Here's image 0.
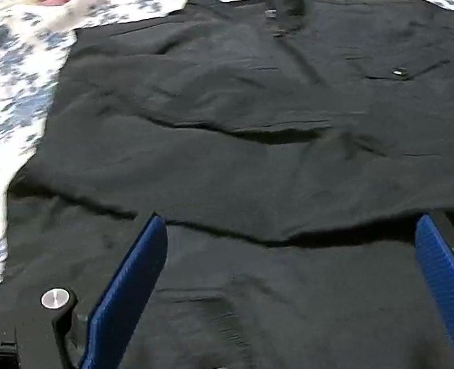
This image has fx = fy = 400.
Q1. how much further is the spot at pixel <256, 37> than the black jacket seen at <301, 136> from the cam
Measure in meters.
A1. 0.154 meters

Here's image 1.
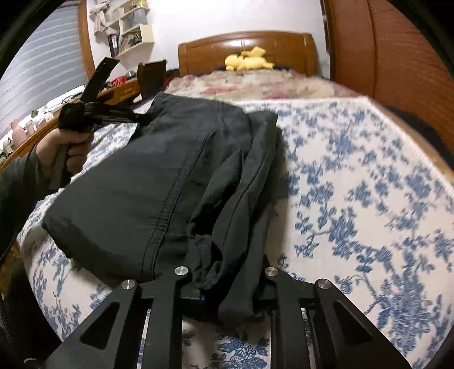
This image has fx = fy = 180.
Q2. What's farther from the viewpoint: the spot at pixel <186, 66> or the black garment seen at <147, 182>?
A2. the spot at pixel <186, 66>

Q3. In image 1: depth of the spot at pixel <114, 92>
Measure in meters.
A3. 1.367 meters

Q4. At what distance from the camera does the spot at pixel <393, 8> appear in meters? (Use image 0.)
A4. 0.450 meters

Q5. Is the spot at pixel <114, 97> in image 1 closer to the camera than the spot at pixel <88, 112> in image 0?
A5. no

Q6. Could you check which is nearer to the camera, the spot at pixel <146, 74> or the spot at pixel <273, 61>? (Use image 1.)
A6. the spot at pixel <146, 74>

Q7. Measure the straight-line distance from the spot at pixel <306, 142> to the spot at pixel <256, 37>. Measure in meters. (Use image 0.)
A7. 0.206 meters

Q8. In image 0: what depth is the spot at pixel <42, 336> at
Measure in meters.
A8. 0.071 meters

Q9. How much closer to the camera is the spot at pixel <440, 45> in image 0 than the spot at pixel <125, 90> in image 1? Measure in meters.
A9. 1.107 meters

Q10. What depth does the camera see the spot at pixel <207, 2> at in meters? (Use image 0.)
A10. 0.475 meters

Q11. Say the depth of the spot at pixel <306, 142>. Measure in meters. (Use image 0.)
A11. 0.260 meters

